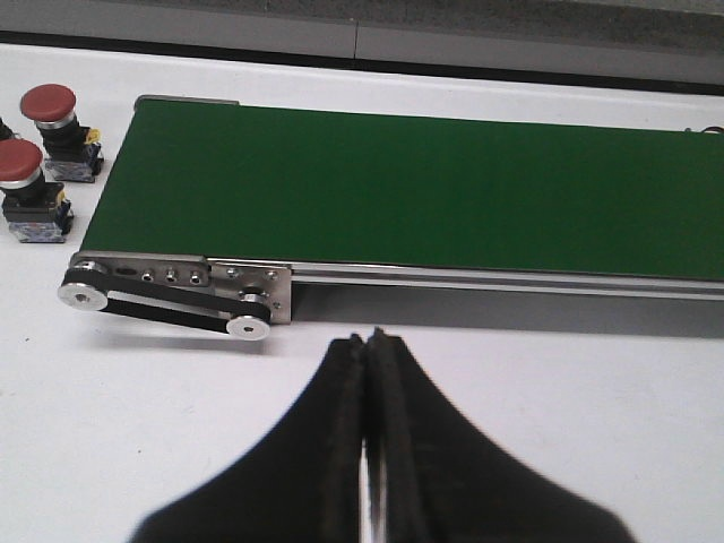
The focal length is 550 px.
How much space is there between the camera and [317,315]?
403mm

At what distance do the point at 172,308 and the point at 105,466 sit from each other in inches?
3.85

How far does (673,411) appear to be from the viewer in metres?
0.38

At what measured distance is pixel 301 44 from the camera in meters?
0.58

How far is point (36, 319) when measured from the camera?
38.2 centimetres

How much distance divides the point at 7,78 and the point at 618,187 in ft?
1.82

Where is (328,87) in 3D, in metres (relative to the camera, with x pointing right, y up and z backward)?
(-0.035, 0.163, -0.569)

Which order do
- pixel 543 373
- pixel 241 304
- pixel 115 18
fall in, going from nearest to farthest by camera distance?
pixel 241 304 < pixel 543 373 < pixel 115 18

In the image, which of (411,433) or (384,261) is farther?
(384,261)

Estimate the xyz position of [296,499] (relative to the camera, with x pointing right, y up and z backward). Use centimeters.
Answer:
(-0.7, -2.8, -6.1)

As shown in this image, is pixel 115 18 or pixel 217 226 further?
pixel 115 18

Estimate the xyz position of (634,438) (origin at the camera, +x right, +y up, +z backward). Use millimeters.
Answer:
(176, -125, -363)

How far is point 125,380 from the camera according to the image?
36.0 centimetres

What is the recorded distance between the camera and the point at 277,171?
392 mm

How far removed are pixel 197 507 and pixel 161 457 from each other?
0.31 meters

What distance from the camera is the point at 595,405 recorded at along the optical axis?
14.78 inches

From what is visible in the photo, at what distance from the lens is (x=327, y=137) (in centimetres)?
41.8

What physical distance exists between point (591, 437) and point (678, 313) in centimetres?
13.2

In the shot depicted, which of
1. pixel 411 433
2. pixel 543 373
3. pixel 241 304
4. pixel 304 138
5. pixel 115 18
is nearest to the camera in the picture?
pixel 411 433

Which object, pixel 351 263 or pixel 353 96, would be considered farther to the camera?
pixel 353 96

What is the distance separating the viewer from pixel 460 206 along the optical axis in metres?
0.39

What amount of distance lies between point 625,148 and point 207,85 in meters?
0.39

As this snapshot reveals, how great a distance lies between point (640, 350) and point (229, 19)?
1.554 feet
